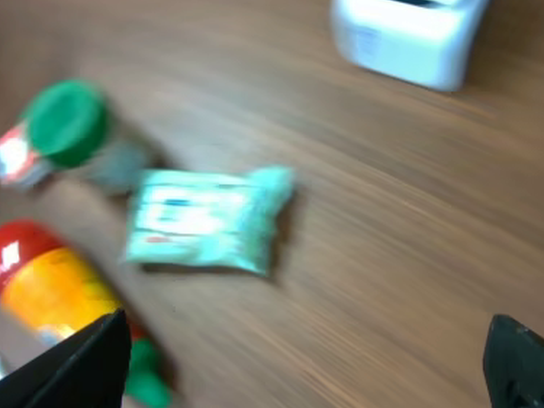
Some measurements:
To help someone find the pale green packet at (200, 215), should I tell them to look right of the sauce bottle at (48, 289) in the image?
yes
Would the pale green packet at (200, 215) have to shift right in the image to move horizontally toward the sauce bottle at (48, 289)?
no
